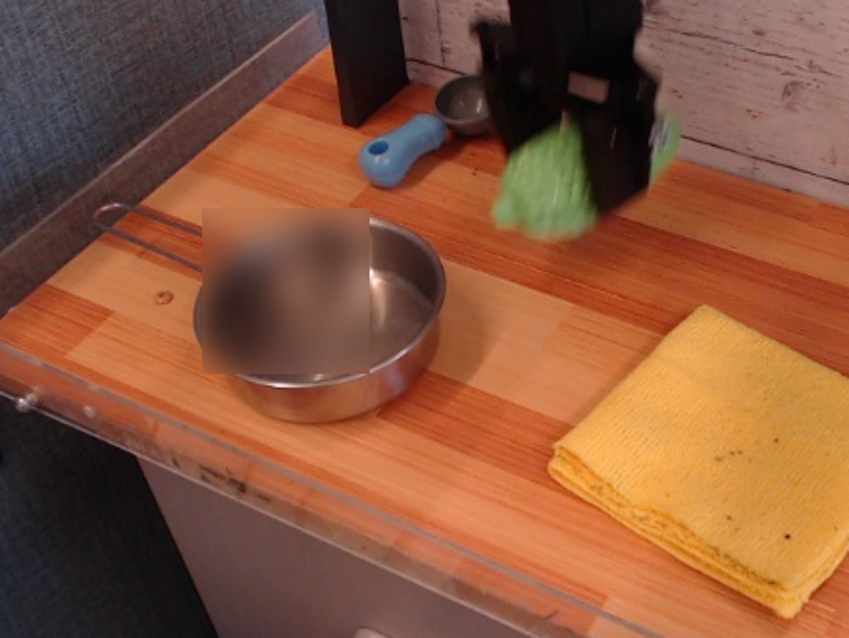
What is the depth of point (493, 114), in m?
0.50
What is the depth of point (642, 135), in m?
0.45
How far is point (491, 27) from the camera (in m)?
0.48
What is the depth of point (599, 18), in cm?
45.2
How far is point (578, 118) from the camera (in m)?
0.47
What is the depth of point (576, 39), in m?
0.45
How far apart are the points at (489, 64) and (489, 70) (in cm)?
0.4
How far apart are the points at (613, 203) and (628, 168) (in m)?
0.02
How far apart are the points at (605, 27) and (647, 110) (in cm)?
4.1
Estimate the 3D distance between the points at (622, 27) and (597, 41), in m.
0.01
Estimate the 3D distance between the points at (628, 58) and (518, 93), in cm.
6.2
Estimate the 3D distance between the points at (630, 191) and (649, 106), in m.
0.05
